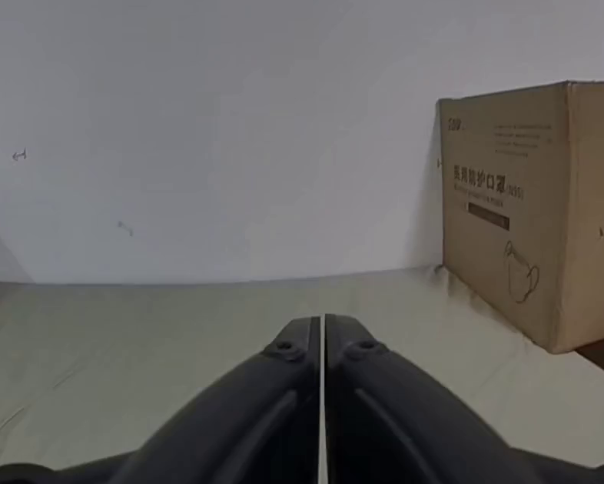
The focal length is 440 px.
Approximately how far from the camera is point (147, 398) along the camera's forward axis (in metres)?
0.69

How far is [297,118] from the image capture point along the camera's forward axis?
116.4cm

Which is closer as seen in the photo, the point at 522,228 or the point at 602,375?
the point at 602,375

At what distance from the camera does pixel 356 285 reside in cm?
118.1

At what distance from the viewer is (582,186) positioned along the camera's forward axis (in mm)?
641

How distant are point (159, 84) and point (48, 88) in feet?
1.16

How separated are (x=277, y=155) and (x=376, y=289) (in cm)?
45.2

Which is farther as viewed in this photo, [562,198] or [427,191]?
[427,191]

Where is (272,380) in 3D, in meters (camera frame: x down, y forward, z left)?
(0.028, 0.086, 0.006)

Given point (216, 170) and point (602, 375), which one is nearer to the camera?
point (602, 375)

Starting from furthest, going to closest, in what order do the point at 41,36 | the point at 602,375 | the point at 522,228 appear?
the point at 41,36
the point at 522,228
the point at 602,375

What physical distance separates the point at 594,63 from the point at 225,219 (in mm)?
1317

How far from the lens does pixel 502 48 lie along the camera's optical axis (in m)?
1.15

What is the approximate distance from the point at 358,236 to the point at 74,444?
0.92 metres

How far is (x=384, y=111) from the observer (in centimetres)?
117.7

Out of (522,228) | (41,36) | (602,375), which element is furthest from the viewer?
(41,36)

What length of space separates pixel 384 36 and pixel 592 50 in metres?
0.76

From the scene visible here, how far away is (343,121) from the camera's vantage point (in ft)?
3.86

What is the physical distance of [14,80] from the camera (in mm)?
1072

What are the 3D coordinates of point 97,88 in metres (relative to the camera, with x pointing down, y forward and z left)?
(-0.409, 1.101, 0.589)

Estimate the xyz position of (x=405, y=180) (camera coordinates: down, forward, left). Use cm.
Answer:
(-17.3, 123.3, -30.0)

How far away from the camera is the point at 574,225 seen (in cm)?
65.9

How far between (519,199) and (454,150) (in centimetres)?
34.9
